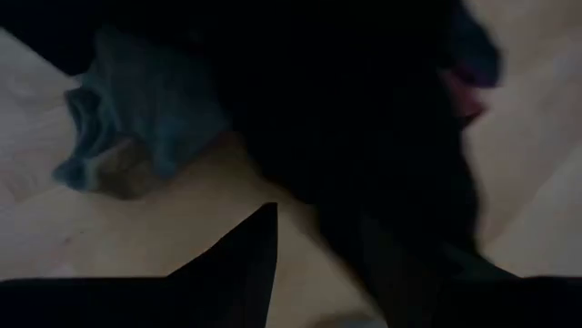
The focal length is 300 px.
Which one's further back, the spot at pixel 96,36 or the spot at pixel 296,291?

spot at pixel 296,291

Which one's further back, the spot at pixel 47,71 or the spot at pixel 105,99?

spot at pixel 47,71

Which one's further back, the spot at pixel 476,118 or the spot at pixel 114,252?

spot at pixel 476,118

Tell me the distance from the viewpoint to the spot at pixel 315,264. [cm] Round it.

19

From the spot at pixel 47,71, how far is the spot at pixel 296,291 (cm)? Round it.

21

